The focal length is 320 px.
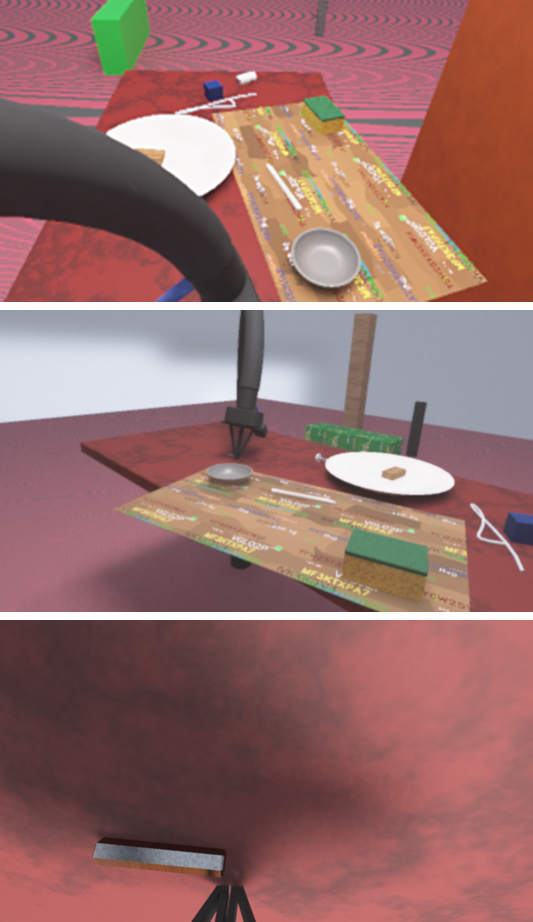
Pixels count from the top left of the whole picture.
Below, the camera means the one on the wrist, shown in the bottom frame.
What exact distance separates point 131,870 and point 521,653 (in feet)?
0.354

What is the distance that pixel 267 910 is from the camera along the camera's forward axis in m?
0.113

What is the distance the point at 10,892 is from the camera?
11.9 centimetres

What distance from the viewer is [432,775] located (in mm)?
63

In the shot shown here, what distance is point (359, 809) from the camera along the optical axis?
2.81 inches

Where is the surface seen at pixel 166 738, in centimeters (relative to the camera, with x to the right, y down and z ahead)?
(-1.9, -0.6, 6.2)

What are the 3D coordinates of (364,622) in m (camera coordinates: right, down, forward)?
(0.014, -0.021, 0.044)

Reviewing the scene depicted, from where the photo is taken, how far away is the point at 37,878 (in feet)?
0.358

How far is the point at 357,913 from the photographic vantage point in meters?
0.108

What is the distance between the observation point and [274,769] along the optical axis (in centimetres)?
6.5

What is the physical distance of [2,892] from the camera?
12.0 centimetres

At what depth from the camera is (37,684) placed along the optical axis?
0.056 metres

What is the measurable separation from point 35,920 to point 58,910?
2.1 centimetres

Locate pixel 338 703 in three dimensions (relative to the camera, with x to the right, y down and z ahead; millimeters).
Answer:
(12, -11, 53)
